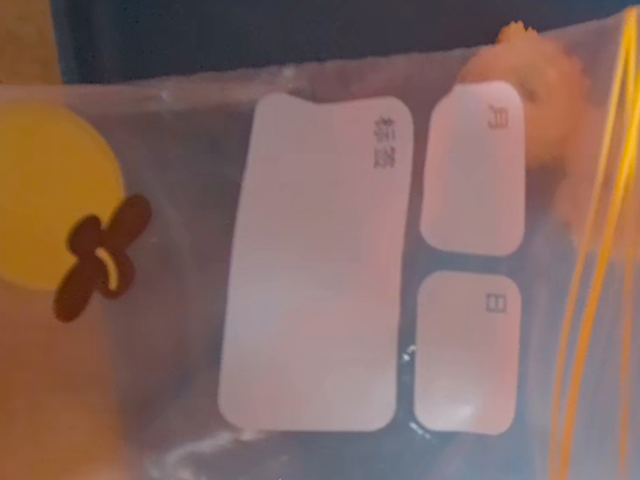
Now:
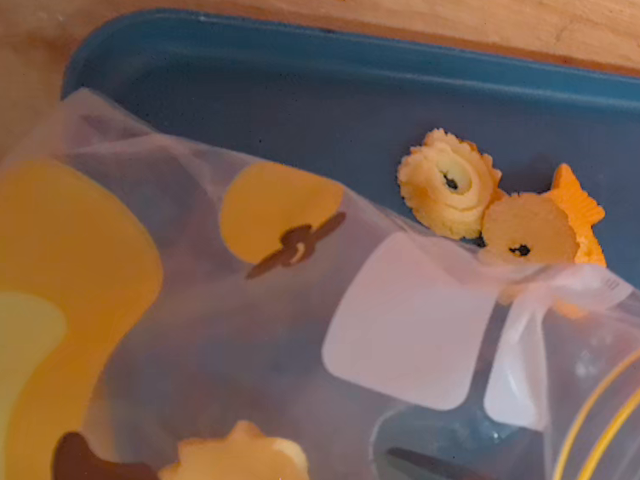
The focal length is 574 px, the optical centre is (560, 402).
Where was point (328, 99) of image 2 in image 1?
out of view
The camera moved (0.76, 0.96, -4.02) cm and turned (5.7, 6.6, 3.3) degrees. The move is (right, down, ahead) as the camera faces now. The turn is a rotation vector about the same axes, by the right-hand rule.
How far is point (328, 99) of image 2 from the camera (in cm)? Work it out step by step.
Same point in image 1: out of view, so can't triangulate
Estimated depth: about 21.1 cm
